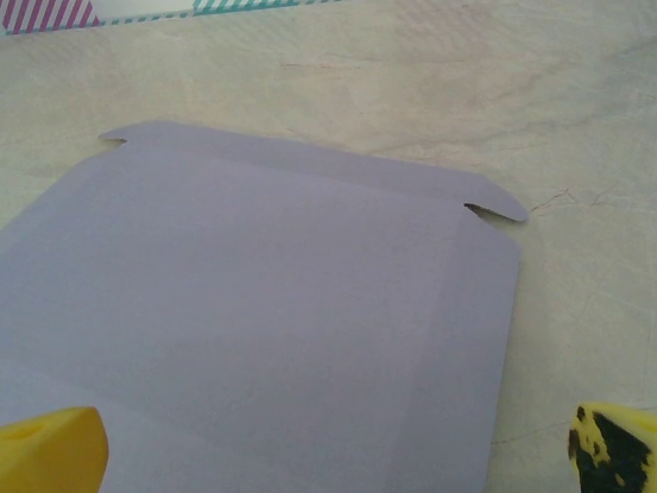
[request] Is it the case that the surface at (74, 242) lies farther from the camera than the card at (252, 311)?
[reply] yes
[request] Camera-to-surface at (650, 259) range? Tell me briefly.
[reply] Roughly 0.192 m.
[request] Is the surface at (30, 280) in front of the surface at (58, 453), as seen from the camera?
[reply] no
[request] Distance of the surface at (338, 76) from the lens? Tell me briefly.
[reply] 0.304 m from the camera.
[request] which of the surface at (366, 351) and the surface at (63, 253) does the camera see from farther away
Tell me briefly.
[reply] That's the surface at (63, 253).
